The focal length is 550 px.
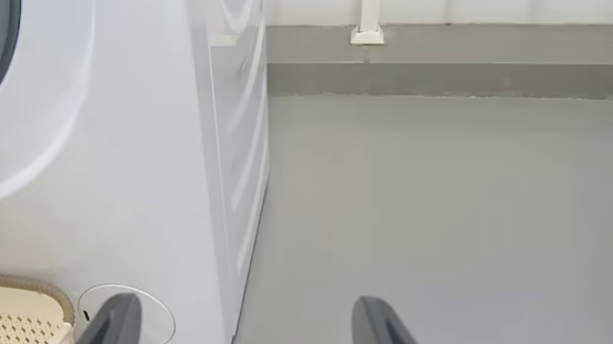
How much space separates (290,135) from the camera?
106.1 cm

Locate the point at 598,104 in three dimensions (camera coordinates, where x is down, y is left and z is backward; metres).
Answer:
(-0.132, -0.588, -1.198)

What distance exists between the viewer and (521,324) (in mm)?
670

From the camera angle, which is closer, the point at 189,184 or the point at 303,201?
the point at 189,184

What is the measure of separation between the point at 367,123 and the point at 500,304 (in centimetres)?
49.8

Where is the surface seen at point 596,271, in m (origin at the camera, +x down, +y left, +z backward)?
(0.133, -0.379, -0.754)

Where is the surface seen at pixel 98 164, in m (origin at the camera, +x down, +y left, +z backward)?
(-0.006, 0.177, -0.448)

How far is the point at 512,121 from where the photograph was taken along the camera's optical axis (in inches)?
44.43

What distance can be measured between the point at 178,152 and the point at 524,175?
695 millimetres

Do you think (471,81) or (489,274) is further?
(471,81)

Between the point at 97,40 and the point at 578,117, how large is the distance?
101.5cm

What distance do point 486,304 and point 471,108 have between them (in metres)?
0.57

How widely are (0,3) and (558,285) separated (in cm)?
70.0

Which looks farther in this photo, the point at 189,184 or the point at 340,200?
the point at 340,200

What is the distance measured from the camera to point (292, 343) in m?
0.63

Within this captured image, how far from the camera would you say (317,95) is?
121.5 cm

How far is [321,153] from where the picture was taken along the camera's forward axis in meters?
1.01

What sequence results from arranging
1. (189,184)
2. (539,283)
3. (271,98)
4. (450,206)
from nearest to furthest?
(189,184) → (539,283) → (450,206) → (271,98)

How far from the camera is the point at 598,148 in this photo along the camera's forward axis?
104.3cm

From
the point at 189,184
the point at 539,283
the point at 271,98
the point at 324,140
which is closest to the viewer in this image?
the point at 189,184

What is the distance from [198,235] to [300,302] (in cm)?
24.9

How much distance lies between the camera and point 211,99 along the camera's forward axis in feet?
1.50

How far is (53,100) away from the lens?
0.44 meters
